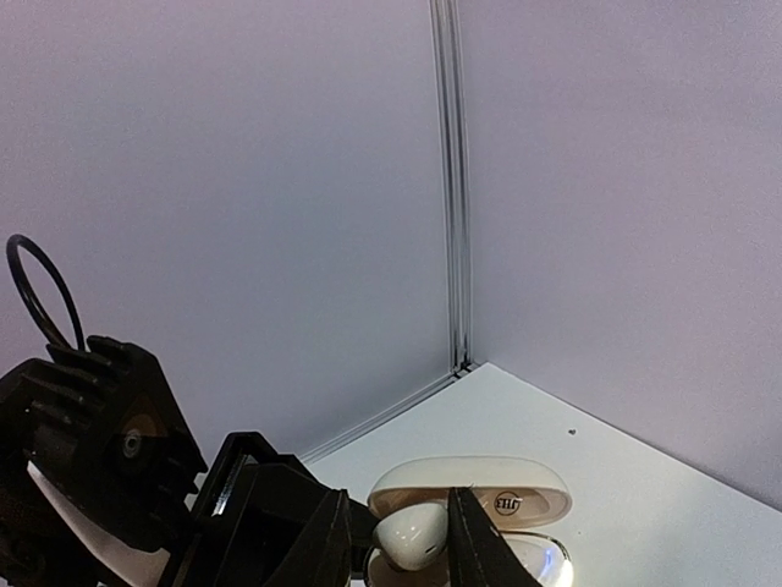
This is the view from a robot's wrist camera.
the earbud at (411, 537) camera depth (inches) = 3.3
